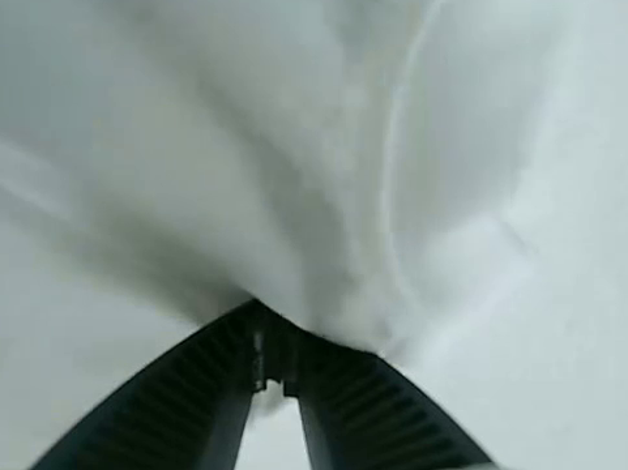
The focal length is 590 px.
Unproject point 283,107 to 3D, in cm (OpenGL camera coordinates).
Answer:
(-0.6, 2.4, -11.0)

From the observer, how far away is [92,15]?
10.3 cm

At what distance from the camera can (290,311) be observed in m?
0.129

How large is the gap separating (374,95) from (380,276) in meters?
0.038

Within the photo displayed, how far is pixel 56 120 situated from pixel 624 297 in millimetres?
119

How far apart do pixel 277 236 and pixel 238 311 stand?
0.018 meters

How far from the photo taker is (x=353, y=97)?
110mm

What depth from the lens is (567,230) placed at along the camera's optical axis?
119 millimetres

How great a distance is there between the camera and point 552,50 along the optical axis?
0.104 metres

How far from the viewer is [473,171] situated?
0.116 meters

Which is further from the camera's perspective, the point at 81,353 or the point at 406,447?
the point at 81,353

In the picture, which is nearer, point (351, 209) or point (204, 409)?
point (204, 409)

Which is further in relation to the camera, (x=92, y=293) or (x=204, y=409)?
(x=92, y=293)

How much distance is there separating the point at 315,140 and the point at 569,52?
47 mm

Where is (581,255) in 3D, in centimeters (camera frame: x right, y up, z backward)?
(5.4, -0.4, -12.1)

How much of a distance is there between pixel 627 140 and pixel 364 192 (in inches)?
1.91

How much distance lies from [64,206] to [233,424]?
2.17 inches

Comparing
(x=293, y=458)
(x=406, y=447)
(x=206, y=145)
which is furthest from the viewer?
(x=293, y=458)

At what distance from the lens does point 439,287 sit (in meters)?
0.126

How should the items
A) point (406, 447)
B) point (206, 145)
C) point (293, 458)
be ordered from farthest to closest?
point (293, 458) → point (206, 145) → point (406, 447)

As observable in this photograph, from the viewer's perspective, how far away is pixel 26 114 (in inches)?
4.30

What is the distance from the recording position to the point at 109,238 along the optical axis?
4.86 inches

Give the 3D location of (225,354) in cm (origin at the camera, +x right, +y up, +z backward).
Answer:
(-1.7, -2.3, -11.2)
